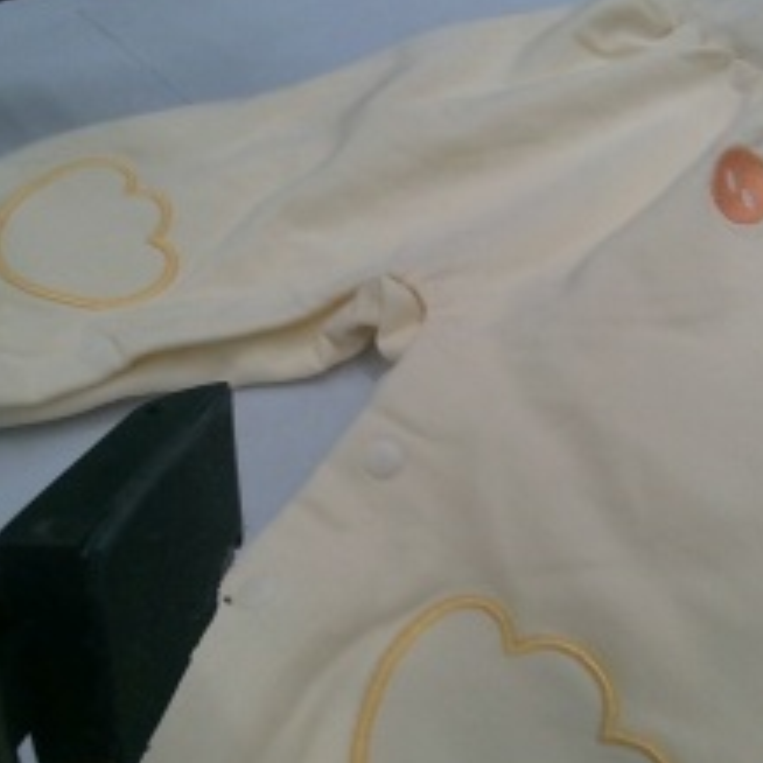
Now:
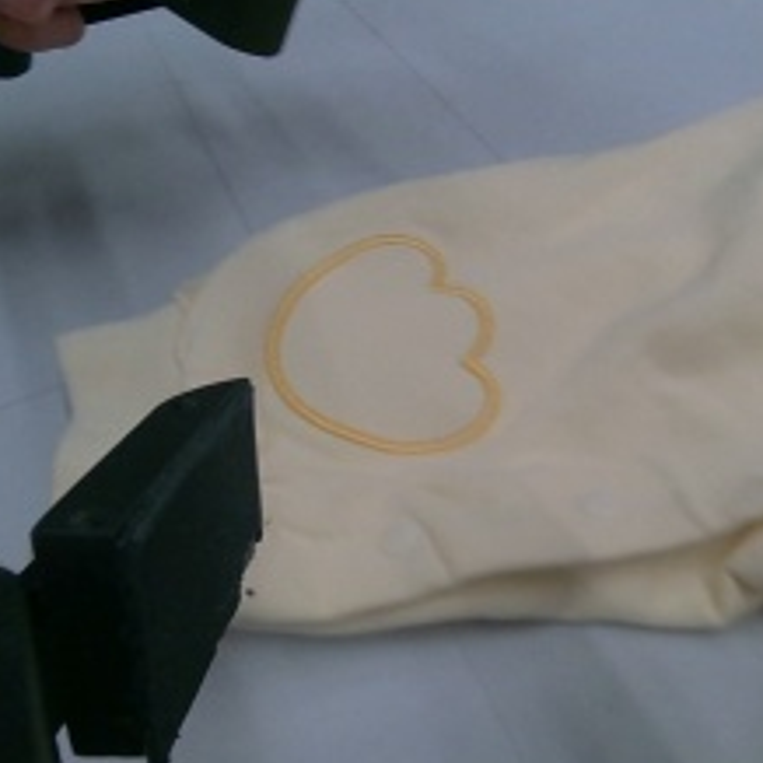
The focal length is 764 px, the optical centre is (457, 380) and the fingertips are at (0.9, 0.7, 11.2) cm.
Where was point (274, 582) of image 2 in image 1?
out of view
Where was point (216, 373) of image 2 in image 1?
out of view
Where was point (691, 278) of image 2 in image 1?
[318, 165]
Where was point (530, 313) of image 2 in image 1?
[201, 203]
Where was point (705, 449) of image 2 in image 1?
[320, 269]
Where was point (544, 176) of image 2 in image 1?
[217, 111]
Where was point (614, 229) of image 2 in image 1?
[269, 142]
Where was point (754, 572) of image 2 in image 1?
[336, 328]
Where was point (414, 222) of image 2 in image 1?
[111, 148]
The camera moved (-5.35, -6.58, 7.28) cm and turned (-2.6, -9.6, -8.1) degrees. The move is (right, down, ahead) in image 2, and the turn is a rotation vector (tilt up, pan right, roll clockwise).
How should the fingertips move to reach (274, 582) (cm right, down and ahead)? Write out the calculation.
In image 1: out of view, so can't triangulate
Depth by eye ≈ 15.4 cm
Right of the camera = (x − centre x) × depth ÷ focal length = (274 − 457) × 15.4 ÷ 764 = -3.7 cm
Down from the camera = (y − centre y) × depth ÷ focal length = (582 − 380) × 15.4 ÷ 764 = 4.1 cm
From the fingertips = (right, down, depth) − fingertips = (-3.7, 4.1, 15.4) − (0.9, 0.7, 11.2) = (-4.6, 3.4, 4.2) cm
Between the fingers? no
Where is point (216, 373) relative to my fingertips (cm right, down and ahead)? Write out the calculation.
In image 1: out of view, so can't triangulate
Depth by eye ≈ 18.3 cm
Right of the camera = (x − centre x) × depth ÷ focal length = (216 − 457) × 18.3 ÷ 764 = -5.8 cm
Down from the camera = (y − centre y) × depth ÷ focal length = (373 − 380) × 18.3 ÷ 764 = -0.2 cm
From the fingertips = (right, down, depth) − fingertips = (-5.8, -0.2, 18.3) − (0.9, 0.7, 11.2) = (-6.7, -0.9, 7.1) cm
Between the fingers? no
